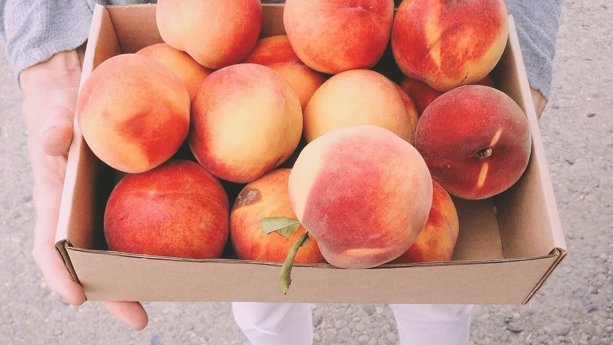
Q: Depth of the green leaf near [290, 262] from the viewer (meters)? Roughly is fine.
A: 0.42 m from the camera.
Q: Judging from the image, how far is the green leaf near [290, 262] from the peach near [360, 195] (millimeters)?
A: Estimated: 55 mm.
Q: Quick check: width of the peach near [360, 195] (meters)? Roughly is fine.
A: Best guess: 0.08 m.
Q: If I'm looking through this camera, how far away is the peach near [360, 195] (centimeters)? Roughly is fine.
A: 41 cm from the camera.
